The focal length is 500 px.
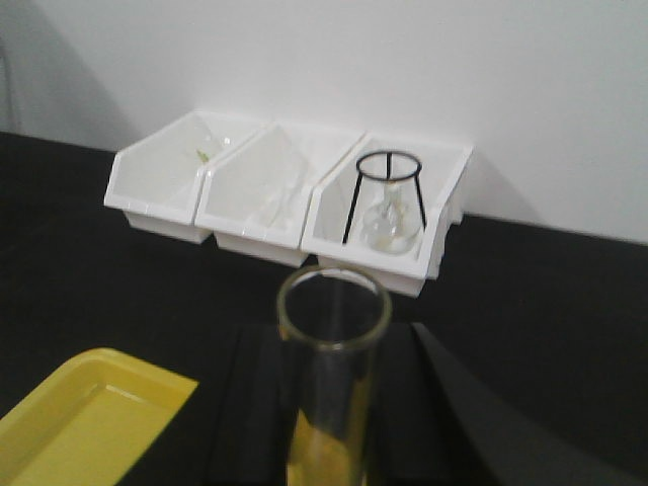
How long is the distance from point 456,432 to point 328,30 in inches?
27.08

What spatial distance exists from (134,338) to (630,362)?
0.529m

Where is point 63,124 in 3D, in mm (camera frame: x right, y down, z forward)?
(-531, -211, 1030)

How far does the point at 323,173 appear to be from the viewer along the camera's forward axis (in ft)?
2.138

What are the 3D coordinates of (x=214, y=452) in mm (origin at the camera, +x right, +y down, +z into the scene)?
(-16, 33, 74)

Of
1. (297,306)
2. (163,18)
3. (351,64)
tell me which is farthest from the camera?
(163,18)

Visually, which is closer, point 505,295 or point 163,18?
point 505,295

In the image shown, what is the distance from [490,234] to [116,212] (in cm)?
58.0

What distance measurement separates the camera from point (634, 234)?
669 mm

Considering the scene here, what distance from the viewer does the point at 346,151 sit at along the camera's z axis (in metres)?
0.708

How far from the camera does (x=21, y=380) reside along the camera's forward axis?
20.99 inches

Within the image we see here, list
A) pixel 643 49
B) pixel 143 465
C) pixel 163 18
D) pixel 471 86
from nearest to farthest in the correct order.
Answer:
pixel 143 465 < pixel 643 49 < pixel 471 86 < pixel 163 18

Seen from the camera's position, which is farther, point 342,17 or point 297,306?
point 342,17

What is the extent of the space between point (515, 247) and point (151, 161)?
54.7 centimetres

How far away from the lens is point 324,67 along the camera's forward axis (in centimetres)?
72.5

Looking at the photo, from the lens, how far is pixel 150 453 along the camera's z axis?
0.074 m

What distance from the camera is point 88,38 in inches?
34.70

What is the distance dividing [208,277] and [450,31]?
0.439 metres

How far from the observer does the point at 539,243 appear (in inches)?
26.86

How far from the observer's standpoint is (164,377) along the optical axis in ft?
1.583

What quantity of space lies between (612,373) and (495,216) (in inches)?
11.36

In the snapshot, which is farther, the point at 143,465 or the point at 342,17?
the point at 342,17

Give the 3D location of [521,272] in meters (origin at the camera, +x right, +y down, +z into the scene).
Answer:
(0.250, 0.058, 0.634)
